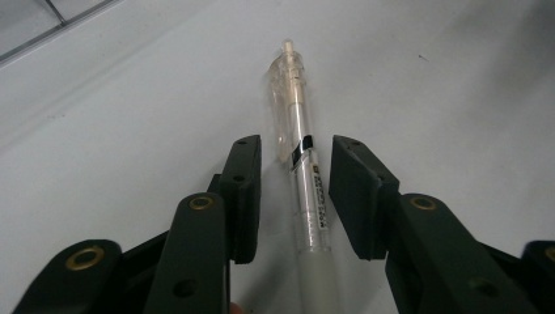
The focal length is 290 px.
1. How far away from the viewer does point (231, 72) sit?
About 13.5 cm from the camera.
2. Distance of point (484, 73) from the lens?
14.3 cm.
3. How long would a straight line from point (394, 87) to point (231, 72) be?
Somewhere around 7.9 cm.
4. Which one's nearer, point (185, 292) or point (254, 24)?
Point (185, 292) is the nearer one.
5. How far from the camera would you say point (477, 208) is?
Around 11.3 cm.
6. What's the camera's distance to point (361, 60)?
14.2 cm from the camera.
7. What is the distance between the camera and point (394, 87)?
Close to 13.6 cm.
